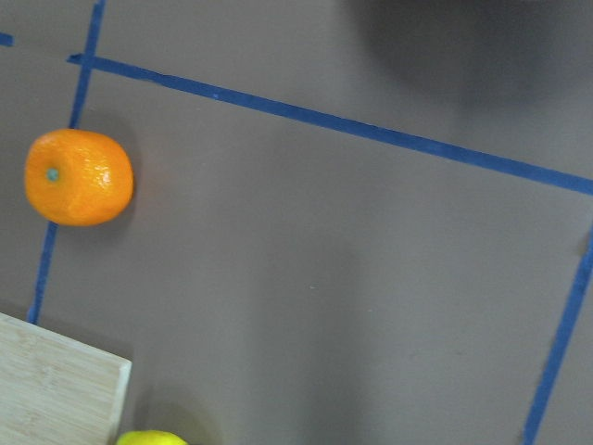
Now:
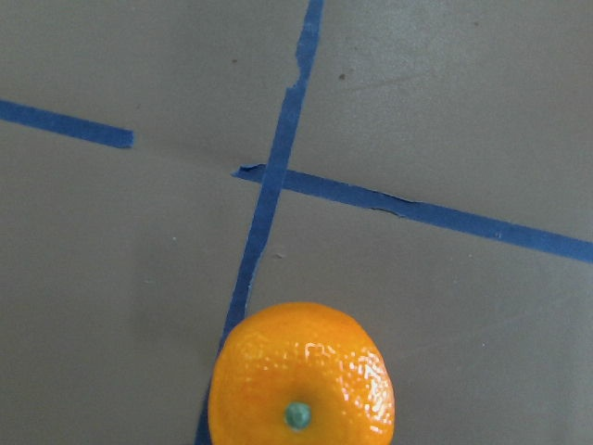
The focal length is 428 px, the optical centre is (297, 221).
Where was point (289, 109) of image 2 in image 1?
[96, 17]
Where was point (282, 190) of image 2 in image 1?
[92, 69]
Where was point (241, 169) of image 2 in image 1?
[70, 56]
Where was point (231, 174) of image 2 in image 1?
[64, 60]
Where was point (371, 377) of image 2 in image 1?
[92, 160]
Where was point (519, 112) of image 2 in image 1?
[233, 14]
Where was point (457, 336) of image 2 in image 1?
[189, 158]
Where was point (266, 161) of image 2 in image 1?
[83, 51]
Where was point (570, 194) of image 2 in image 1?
[262, 68]
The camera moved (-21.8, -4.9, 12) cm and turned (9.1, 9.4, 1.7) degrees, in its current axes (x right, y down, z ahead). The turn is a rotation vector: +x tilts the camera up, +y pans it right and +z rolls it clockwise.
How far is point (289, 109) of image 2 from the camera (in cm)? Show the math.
In image 1: (96, 17)
Lens distortion: small
Corrected for the turn = (96, 17) rotated by (-9.1, -9.4, -1.7) degrees = (13, 87)
Shift in x = 13 - 289 = -276 px
Pixels from centre = 13 - 297 = -284 px
Depth = (focal length * move right - pixels from centre * move ahead) / shift = (428 * (-21.8) - (-284) * 12) / (-276) = (-9330.4 - (-3408)) / (-276) = -5922.4 / (-276) = 21.5 cm
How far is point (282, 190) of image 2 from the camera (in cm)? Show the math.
In image 1: (92, 69)
Lens distortion: small
Corrected for the turn = (92, 69) rotated by (-9.1, -9.4, -1.7) degrees = (5, 139)
Shift in x = 5 - 282 = -277 px
Pixels from centre = 5 - 297 = -292 px
Depth = (focal length * move right - pixels from centre * move ahead) / shift = (428 * (-21.8) - (-292) * 12) / (-277) = (-9330.4 - (-3504)) / (-277) = -5826.4 / (-277) = 21.0 cm
